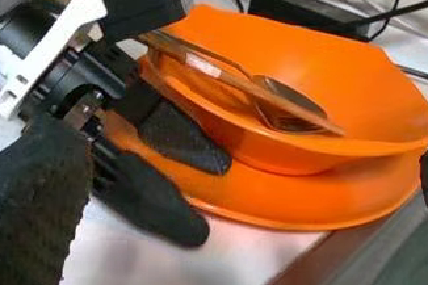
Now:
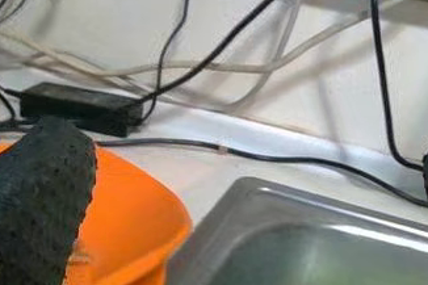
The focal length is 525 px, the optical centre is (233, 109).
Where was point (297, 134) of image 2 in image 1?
out of view
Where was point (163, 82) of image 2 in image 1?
[401, 3]
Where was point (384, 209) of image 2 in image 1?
out of view
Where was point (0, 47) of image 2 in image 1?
out of view
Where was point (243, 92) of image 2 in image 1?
out of view
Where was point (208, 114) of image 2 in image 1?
out of view
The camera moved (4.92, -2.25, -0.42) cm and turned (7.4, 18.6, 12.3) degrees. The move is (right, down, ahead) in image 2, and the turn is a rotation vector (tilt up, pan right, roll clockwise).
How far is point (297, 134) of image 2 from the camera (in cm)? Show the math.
In image 1: out of view, so can't triangulate
Estimated depth ≈ 58.1 cm
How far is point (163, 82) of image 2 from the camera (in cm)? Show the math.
In image 1: (401, 3)
Lens distortion: small
With the camera's turn undone = (401, 3) rotated by (-7.4, -18.6, -12.3) degrees = (207, 62)
Disparity in x = 207 − 163 = 44 px
Pixels from centre = 207 − 233 = -26 px
Depth = (focal length × move right − pixels from centre × move ahead) / disparity = (525 × 4.92 − (-26) × (-0.42)) / 44 = (2583 − 10.92) / 44 = 2572.08 / 44 = 58.5 cm
